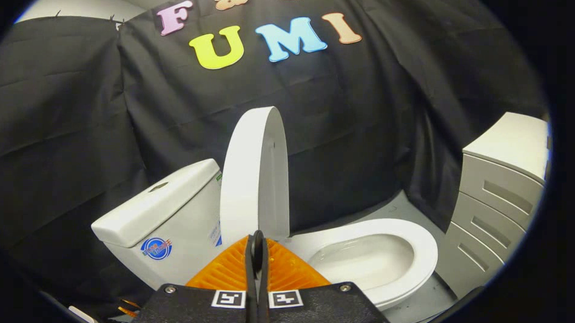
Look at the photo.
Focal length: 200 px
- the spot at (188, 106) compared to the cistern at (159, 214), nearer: the cistern at (159, 214)
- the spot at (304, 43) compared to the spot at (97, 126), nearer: the spot at (97, 126)
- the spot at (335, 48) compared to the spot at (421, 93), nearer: the spot at (421, 93)
